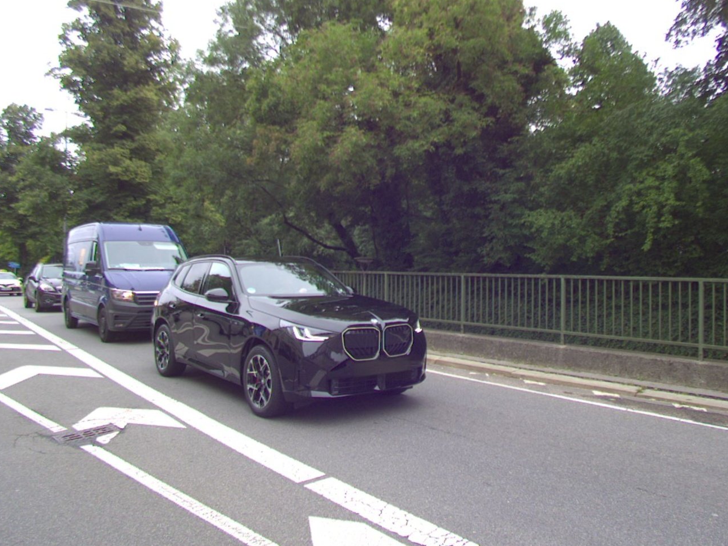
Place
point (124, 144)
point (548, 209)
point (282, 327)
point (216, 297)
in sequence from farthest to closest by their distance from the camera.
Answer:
point (124, 144)
point (548, 209)
point (216, 297)
point (282, 327)

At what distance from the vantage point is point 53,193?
33.0 meters

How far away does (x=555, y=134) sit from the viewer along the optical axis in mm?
14431

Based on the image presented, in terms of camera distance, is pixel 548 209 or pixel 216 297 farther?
pixel 548 209

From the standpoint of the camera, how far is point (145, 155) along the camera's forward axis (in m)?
37.6

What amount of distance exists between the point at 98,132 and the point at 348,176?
26834 mm

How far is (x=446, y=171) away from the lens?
18048 mm

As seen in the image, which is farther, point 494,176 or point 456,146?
point 494,176

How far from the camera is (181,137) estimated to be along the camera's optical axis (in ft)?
75.9

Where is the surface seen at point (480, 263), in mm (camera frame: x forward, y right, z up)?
(16959, 3527, 272)

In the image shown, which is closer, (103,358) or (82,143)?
(103,358)

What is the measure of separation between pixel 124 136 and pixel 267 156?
900 inches

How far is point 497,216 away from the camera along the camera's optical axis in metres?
14.9

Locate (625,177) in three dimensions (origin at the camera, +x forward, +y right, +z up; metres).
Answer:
(13.16, 6.21, 2.21)

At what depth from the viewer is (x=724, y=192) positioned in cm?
1175

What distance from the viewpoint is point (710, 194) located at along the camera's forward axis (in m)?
10.6

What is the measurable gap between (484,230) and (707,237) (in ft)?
17.4

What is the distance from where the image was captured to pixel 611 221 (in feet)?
42.0

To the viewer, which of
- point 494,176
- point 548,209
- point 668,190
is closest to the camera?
point 668,190

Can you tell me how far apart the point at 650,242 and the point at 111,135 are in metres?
31.0

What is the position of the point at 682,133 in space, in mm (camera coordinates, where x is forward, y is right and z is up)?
(11203, 6492, 2744)

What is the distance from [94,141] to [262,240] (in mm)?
31113

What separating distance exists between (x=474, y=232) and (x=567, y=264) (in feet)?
13.2
